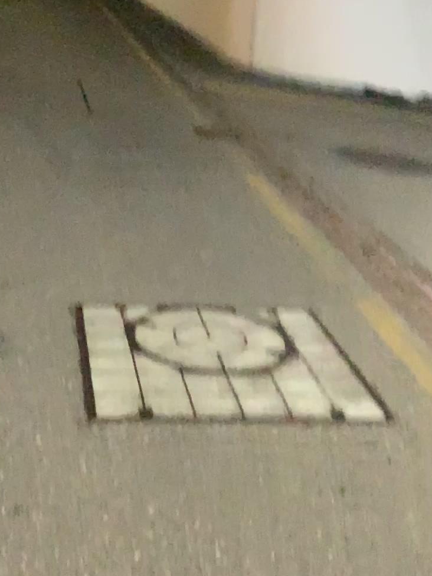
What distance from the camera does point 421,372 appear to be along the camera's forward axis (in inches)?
155

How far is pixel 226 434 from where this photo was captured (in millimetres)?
3298

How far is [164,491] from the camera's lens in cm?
293

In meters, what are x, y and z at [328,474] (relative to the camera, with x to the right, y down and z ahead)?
(0.36, 0.60, 3.12)

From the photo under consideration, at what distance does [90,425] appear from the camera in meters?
3.27

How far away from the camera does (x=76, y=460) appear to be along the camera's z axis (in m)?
3.05

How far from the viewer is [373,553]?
2732 mm

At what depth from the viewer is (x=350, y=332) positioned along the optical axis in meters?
4.27

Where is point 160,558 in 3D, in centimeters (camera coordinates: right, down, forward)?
(-15, 74, 261)

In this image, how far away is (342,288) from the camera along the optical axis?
4824 millimetres

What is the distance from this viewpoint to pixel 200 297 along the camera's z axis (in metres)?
4.54
